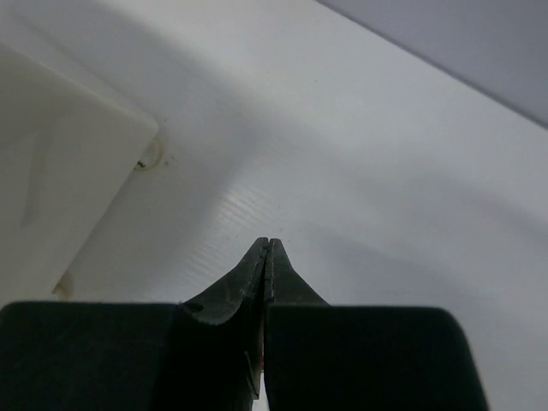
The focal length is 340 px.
Tell me the distance between the camera and the surface at column 375, row 128.
about 22.9 cm
How far off is the surface at column 144, row 144 from whoever took this picture?
about 23.0 cm
Could you estimate how far the surface at column 455, row 289 is from the camera?
about 23.1 cm
how about the surface at column 79, row 198, is it farther than 30 cm from the camera
Answer yes or no.
no
Along the viewing direction, how far away is the surface at column 366, row 245?
about 23.2 cm
Give me the depth of the surface at column 200, row 220.
about 23.5 cm
